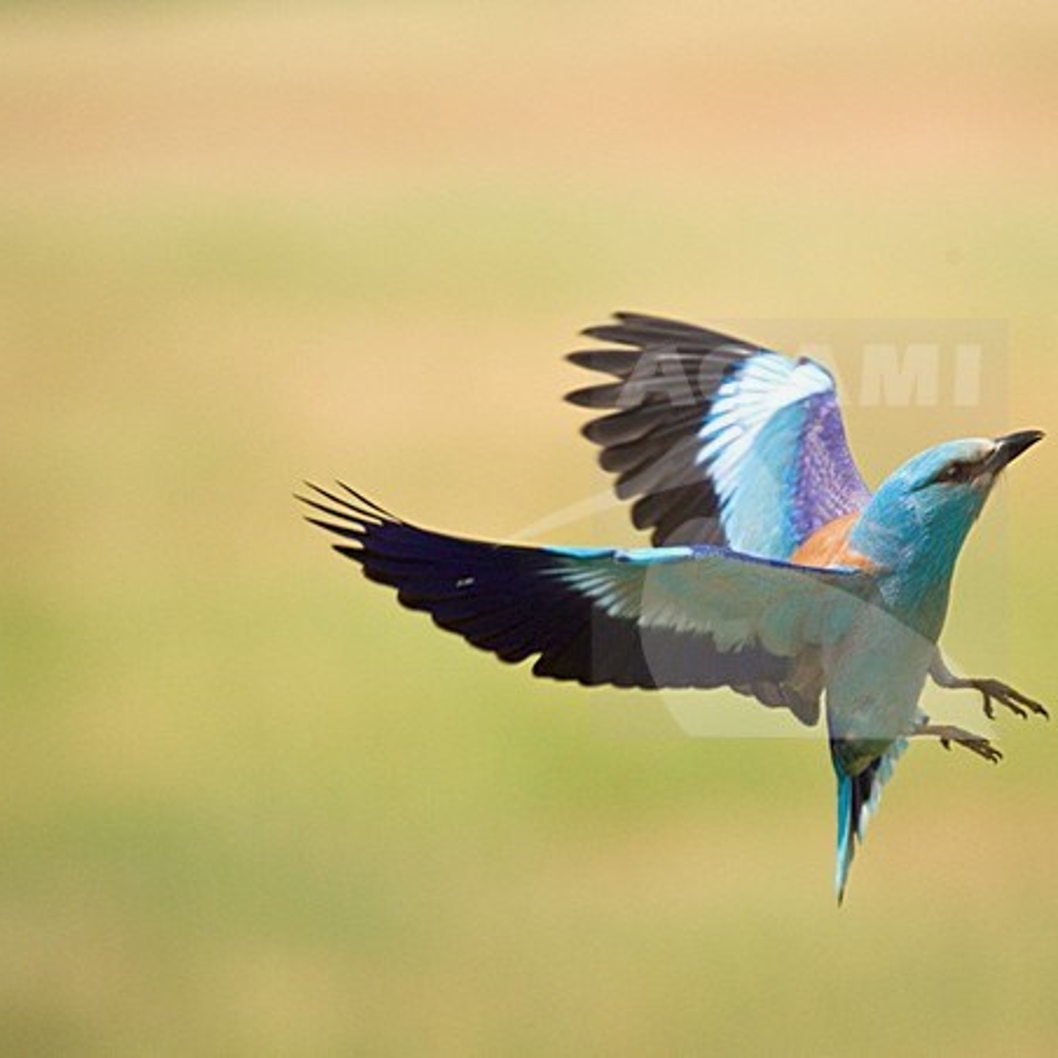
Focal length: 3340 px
Input: Need depth of the european roller located at (729, 553) from the camera. Use m. A rough figure will do.
Output: It's 1.4 meters away.
